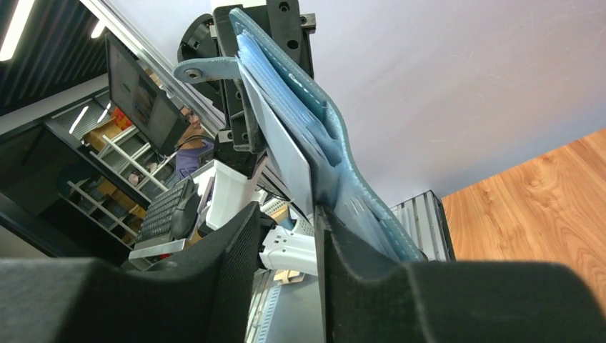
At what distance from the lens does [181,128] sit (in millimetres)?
606

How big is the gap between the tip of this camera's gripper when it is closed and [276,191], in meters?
0.66

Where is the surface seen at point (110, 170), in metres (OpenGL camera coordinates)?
(-2.542, -0.009, -4.092)

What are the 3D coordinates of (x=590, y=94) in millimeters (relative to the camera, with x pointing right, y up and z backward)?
(518, 134, -544)

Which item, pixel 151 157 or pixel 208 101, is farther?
pixel 151 157

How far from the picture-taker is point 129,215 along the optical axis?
4410 mm

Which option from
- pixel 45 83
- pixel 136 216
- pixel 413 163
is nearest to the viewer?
pixel 413 163

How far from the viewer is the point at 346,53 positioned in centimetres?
60.2

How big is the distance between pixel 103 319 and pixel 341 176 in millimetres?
79

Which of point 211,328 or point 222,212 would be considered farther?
point 222,212

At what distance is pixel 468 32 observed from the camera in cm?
53.7

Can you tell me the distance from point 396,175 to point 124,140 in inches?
168.14

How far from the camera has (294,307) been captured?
762mm

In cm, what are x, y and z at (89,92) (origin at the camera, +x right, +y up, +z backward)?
(-286.7, 105.2, -415.0)

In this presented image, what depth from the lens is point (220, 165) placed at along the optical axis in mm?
390

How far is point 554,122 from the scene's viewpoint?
580 millimetres

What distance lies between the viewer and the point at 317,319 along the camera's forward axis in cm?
67.8

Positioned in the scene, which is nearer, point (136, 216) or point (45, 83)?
point (45, 83)

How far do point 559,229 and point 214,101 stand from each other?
52.8cm

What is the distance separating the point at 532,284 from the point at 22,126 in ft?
15.87

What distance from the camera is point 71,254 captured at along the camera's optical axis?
12.332 ft

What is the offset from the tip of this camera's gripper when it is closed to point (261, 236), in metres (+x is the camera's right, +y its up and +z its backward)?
(-0.060, -0.094, -0.378)

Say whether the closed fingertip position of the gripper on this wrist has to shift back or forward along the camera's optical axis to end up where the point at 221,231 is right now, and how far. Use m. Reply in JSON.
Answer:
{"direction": "back", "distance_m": 0.046}

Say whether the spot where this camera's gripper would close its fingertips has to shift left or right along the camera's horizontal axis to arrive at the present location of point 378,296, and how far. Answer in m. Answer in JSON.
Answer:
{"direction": "right", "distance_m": 0.018}

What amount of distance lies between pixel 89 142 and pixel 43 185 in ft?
2.46

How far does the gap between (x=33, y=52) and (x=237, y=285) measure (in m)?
4.13

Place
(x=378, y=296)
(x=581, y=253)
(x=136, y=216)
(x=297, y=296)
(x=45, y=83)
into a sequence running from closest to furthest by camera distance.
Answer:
(x=378, y=296) < (x=581, y=253) < (x=297, y=296) < (x=45, y=83) < (x=136, y=216)
